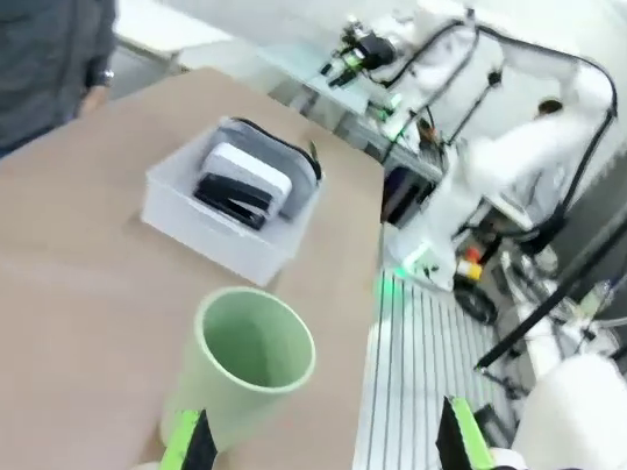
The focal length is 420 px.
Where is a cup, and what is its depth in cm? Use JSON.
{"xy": [250, 354], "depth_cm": 34.1}
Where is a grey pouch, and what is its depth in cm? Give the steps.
Position in the image: (286, 157)
Edge pixels: (222, 120), (310, 198)
Size in the image = √((310 - 222)² + (198 - 120)²) = 118 px
Real size ≈ 19.6 cm
Distance = focal length × real size / size in the image = 420 × 19.6 / 118 = 69.8 cm
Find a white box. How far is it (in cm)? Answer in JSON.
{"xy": [255, 255], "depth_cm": 52.8}
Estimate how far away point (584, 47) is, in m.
2.58
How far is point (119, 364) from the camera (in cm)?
38.9
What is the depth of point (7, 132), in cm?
58.2
